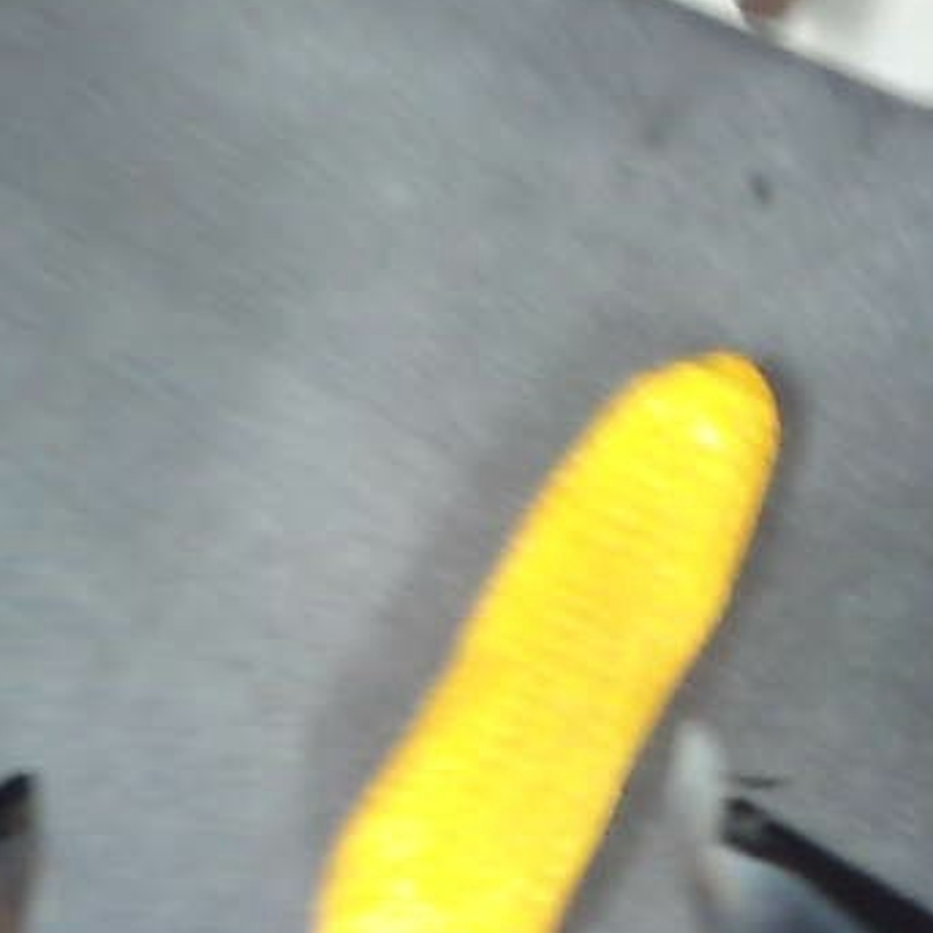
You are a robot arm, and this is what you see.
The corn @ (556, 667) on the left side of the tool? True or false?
False

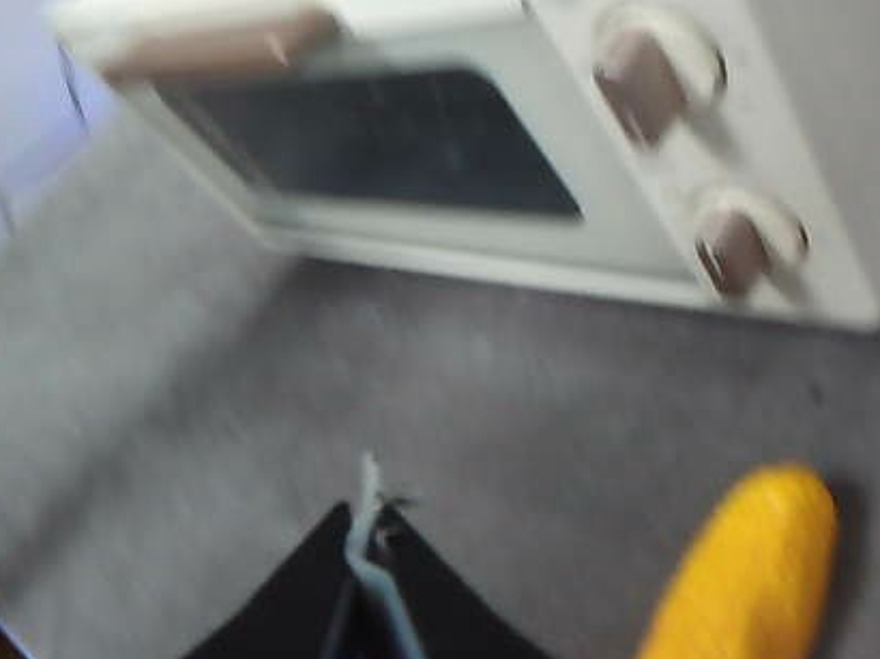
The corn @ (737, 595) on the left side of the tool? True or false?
False

